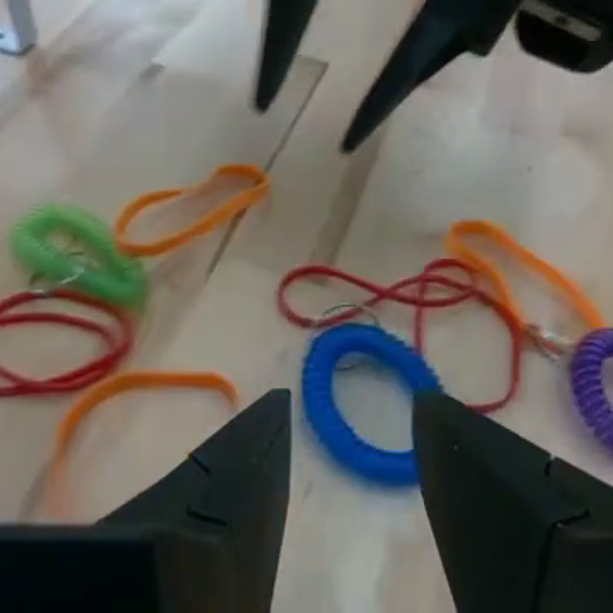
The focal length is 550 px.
Please compute the straight-line distance between the blue coil at (378, 465) and the green coil at (106, 274). A rough figure will do.
Answer: 5 inches
What is the true length of the green coil at (106, 274), not its size in pixels? A rough figure will do.
Answer: 2 inches
Estimate how far from the lens the green coil at (106, 274) is. A rough figure will do.
Answer: 8 inches
What distance separates the blue coil at (378, 465) from the camera? A rough figure will do.
Answer: 7 inches
